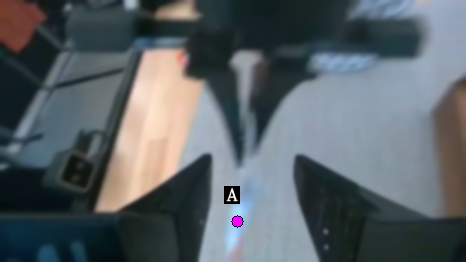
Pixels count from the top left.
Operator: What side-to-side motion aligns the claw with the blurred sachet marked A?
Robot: 0.6 cm to the left
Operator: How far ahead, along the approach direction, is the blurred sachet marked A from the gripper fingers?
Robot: 9.9 cm
